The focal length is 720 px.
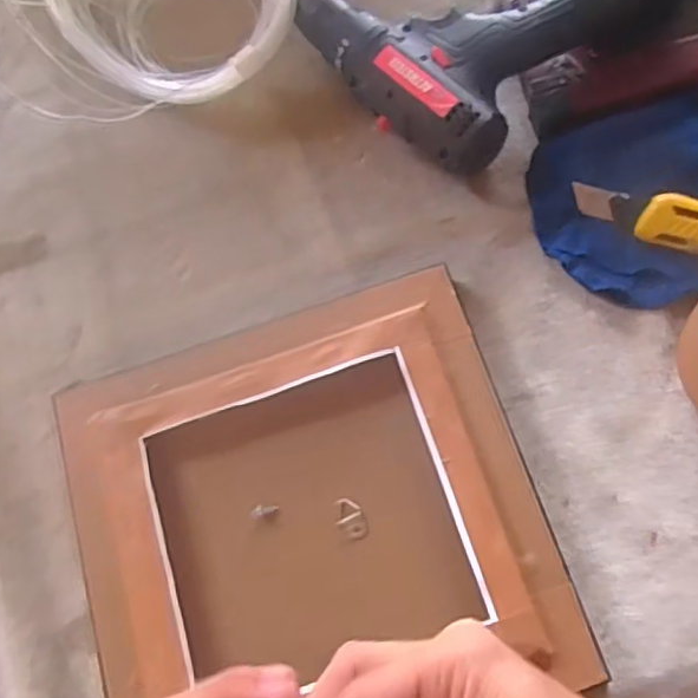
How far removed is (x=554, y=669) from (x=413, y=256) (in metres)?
0.25

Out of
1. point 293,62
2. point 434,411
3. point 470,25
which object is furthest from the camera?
point 293,62

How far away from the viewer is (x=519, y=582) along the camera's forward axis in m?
0.37

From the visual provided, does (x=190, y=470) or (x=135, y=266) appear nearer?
(x=190, y=470)

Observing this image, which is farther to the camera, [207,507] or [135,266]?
[135,266]

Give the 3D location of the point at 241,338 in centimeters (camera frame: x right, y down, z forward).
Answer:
(-6.7, -0.7, 45.9)

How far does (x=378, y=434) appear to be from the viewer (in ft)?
1.39

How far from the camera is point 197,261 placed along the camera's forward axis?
1.601ft

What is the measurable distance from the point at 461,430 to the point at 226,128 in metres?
0.27

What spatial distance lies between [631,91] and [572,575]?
12.58 inches

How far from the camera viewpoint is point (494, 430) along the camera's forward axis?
1.330 ft

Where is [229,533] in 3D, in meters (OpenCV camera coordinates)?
(-0.066, 0.103, 0.412)

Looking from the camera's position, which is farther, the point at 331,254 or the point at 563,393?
the point at 331,254

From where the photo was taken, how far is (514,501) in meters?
0.39

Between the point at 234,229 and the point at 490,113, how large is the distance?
0.19 meters

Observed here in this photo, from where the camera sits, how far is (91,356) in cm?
47.0

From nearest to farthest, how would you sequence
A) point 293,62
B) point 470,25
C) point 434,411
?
point 434,411 < point 470,25 < point 293,62

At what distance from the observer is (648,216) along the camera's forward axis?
0.44 meters

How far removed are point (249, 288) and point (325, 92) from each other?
15.5 cm

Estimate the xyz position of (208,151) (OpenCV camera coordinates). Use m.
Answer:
(-0.098, -0.138, 0.509)

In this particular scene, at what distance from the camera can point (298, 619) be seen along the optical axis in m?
0.41

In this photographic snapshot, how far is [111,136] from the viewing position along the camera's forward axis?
0.52 meters

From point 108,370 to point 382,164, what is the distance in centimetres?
22.6
